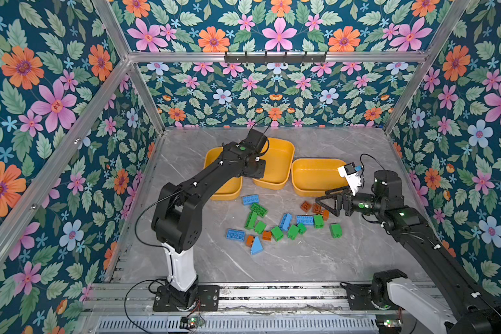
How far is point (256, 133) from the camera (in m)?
0.729
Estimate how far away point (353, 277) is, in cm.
79.6
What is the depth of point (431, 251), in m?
0.495
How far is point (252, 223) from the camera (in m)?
0.881
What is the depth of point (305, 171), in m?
1.058
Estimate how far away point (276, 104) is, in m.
1.152
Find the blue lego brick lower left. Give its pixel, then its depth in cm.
(240, 236), 86.3 cm
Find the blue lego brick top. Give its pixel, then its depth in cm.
(249, 200), 95.6 cm
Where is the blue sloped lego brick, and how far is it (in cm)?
(256, 248), 83.0 cm
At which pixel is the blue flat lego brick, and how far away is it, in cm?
(305, 220), 89.8 cm
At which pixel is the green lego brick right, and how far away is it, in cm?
(336, 230), 89.1 cm
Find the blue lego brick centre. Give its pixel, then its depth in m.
(285, 221), 0.879 m
